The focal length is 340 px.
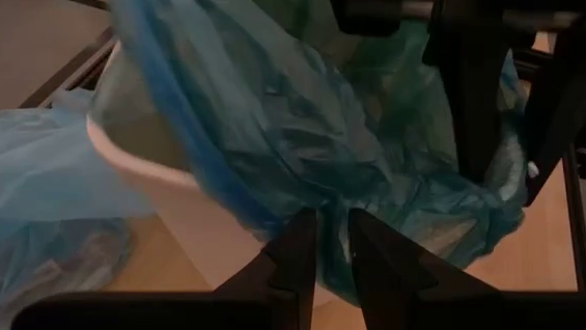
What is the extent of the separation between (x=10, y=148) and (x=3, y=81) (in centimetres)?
190.4

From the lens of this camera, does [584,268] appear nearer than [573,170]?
Yes

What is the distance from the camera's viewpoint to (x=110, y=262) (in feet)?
1.174

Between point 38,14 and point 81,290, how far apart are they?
2329mm

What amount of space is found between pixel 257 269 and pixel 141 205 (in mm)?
319

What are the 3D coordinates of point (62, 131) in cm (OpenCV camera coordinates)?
(-19.2, -2.8, 28.4)

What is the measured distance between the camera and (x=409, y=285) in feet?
0.199

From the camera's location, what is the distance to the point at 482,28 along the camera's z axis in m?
0.118

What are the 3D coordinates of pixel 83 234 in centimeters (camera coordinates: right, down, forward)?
(-21.3, 7.0, 34.5)

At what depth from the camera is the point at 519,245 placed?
41.7 centimetres

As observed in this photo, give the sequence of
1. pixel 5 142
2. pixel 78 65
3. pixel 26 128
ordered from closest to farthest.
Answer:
pixel 5 142 → pixel 26 128 → pixel 78 65

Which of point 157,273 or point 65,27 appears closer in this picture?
point 157,273

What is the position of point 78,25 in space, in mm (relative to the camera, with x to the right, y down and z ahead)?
(-1240, -807, 1966)

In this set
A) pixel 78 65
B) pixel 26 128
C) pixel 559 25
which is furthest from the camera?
pixel 78 65

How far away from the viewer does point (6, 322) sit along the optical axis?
310mm

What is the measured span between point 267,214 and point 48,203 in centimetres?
26.6

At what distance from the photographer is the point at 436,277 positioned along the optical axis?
0.062 meters

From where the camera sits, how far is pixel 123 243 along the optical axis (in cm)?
37.6

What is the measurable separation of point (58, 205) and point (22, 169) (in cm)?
4.4

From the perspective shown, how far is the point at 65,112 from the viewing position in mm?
357

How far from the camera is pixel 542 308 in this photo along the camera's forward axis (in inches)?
1.36

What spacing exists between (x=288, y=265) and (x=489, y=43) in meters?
0.111

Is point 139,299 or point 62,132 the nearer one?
point 139,299
